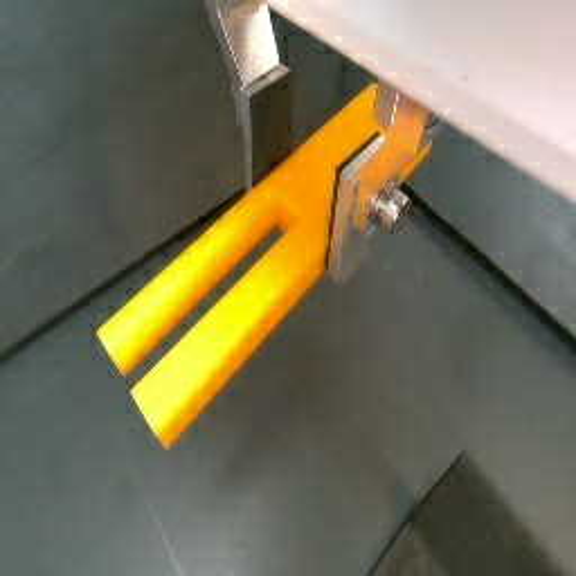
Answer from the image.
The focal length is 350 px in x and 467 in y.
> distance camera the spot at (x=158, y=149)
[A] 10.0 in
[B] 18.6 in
[A]
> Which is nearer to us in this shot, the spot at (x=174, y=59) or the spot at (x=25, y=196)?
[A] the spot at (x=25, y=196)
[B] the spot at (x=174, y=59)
[A]
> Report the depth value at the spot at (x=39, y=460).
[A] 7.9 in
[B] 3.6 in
[A]
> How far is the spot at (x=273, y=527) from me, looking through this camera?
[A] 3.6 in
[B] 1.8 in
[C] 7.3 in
[C]
